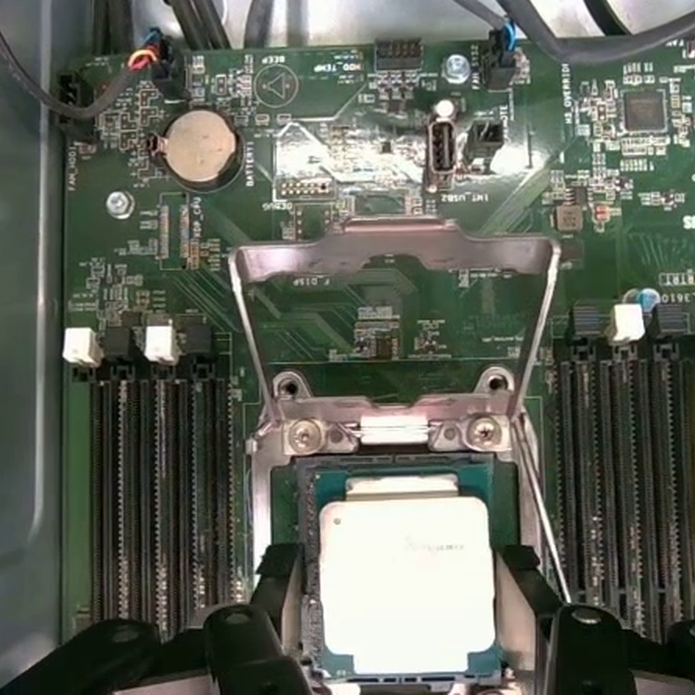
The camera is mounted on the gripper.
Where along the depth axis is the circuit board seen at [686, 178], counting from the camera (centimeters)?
16.9 centimeters, roughly.
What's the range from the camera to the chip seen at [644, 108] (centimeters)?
Its depth is about 17.0 centimeters.
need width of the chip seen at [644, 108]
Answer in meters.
Around 0.012 meters across.
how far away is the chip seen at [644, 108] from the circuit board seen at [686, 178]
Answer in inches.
My estimate is 0.9 inches.
